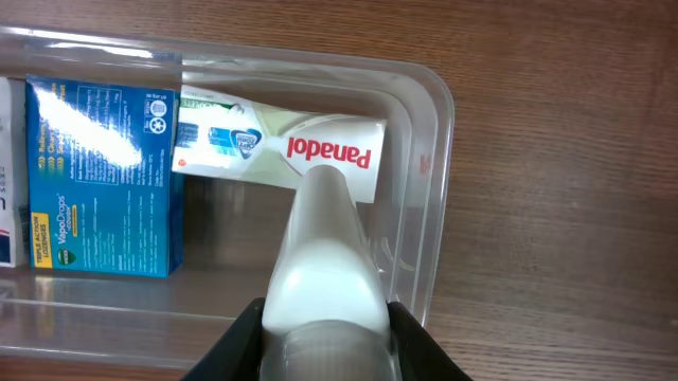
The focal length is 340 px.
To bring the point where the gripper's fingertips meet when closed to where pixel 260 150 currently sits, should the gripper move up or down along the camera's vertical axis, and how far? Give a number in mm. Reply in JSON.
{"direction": "up", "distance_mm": 57}

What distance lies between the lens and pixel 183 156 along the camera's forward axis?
196 millimetres

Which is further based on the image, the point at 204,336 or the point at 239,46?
the point at 204,336

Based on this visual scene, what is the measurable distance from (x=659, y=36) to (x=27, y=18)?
410 mm

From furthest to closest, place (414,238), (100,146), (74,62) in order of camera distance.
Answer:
(74,62)
(100,146)
(414,238)

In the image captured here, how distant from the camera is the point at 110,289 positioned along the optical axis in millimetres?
240

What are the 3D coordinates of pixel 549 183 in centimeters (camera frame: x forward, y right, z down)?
(23.5, 14.7, -0.4)

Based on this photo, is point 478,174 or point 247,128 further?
point 478,174

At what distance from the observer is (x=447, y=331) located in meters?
0.250

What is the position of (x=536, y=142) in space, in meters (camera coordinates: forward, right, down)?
(0.232, 0.136, -0.032)

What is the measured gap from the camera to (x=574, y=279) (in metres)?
0.245

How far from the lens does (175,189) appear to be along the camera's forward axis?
8.13 inches

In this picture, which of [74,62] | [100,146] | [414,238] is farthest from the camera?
[74,62]

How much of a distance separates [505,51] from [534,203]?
105 mm

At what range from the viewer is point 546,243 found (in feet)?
0.791

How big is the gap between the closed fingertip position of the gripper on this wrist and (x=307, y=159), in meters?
0.115

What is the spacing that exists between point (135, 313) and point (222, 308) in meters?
0.064

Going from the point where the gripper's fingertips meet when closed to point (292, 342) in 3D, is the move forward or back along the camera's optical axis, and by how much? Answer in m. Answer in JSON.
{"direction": "back", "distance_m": 0.018}

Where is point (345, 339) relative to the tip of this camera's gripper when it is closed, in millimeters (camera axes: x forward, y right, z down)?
(-19, 2, -2)

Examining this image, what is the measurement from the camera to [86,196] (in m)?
0.194

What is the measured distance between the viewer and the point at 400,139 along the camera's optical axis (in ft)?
0.758

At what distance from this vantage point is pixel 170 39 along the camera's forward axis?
22.2cm

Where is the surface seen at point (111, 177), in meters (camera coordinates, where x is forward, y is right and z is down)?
(0.193, -0.127, -0.007)

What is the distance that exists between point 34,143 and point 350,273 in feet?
0.679

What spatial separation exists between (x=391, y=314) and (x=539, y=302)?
21.7 centimetres

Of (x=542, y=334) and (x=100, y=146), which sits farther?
(x=542, y=334)
